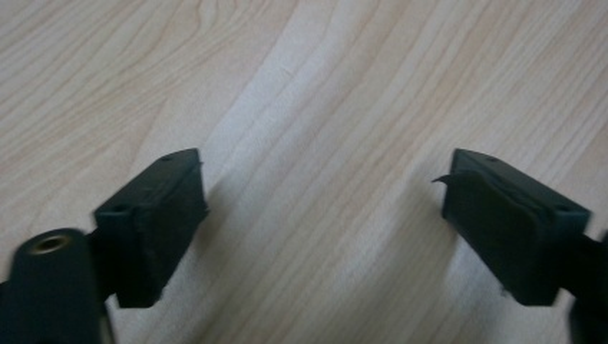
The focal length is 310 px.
Q1. point [184, 263] further than 0.07 m from cam
Return a boolean.
A1. true

Q2. From the camera's point of view, which is nearer: point [534, 316] or point [491, 119]? Tell me briefly.
A2. Looks like point [534, 316].

Q3. What distance separates point [5, 155] from the camera? Use m. Answer in a sentence.
A3. It's about 0.107 m away.

Q4. Would you say point [538, 221] lies more than 0.03 m from where the camera is? Return a boolean.
A4. true

Q5. how much further back is point [138, 159] compared to point [549, 263]
Use m. Tell me briefly.
A5. 0.045 m, approximately.

